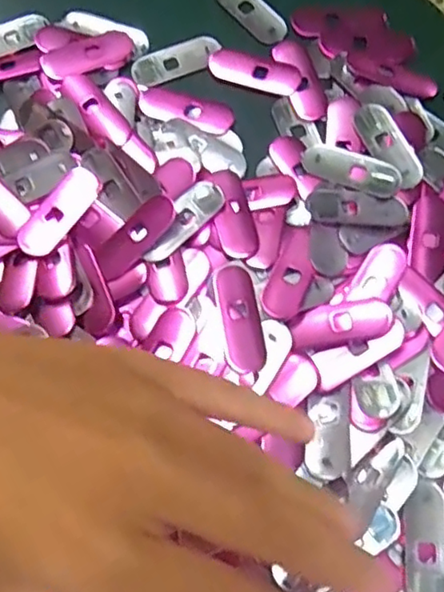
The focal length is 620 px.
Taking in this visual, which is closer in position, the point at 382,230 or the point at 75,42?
the point at 382,230

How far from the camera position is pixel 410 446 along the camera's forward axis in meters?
0.268

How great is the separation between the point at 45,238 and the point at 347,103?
0.168 metres

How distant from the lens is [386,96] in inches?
12.63

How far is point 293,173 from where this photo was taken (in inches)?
12.32

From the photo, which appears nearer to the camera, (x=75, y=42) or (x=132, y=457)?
(x=132, y=457)

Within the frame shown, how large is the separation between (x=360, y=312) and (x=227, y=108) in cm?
13.3

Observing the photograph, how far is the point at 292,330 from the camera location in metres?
0.286

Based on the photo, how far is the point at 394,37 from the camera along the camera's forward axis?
0.335 m

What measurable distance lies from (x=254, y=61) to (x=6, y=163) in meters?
0.140

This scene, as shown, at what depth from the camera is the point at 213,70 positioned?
0.334 meters

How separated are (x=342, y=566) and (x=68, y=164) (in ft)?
0.725

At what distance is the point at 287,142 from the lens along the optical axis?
0.318 meters

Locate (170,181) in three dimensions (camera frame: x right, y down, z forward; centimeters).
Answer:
(-2.5, -5.6, 30.5)

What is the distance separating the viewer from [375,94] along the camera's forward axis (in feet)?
1.056

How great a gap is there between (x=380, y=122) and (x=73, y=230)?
0.164m

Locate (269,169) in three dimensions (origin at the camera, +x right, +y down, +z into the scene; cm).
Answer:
(2.4, -6.5, 31.5)

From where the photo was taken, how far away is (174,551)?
17.1 cm

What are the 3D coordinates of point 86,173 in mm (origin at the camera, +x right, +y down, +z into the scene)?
(-66, -60, 305)

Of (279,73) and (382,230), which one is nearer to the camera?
(382,230)

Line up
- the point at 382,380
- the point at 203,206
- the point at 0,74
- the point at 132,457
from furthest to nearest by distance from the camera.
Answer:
the point at 0,74
the point at 203,206
the point at 382,380
the point at 132,457

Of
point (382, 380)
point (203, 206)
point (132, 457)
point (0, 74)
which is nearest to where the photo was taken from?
point (132, 457)

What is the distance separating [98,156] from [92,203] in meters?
0.024
